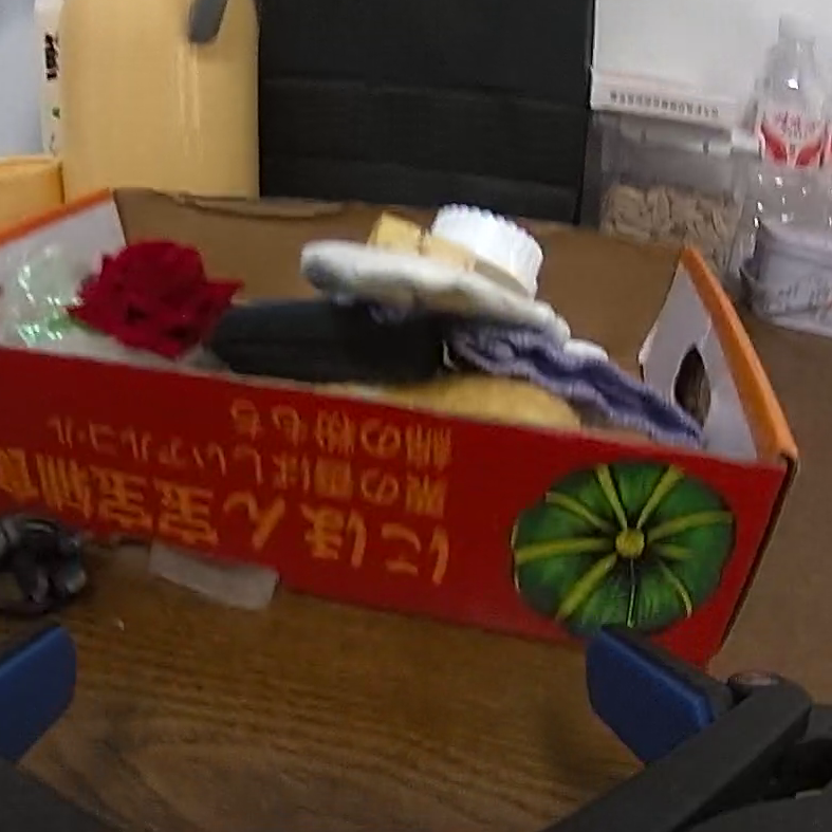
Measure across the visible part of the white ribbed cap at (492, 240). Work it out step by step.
True span ≈ 3.7 cm
Endpoints: (441, 209), (540, 270)
Apparent span = sqrt((540 - 441)^2 + (270 - 209)^2) = 116 px
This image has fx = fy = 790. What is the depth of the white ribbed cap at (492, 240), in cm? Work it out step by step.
Depth = focal length * true span / apparent span = 790 * 3.7 / 116 = 25.2 cm
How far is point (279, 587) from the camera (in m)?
0.238
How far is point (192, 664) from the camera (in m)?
0.210
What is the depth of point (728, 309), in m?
0.274
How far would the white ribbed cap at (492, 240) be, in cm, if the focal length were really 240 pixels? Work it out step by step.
Depth = focal length * true span / apparent span = 240 * 3.7 / 116 = 7.7 cm
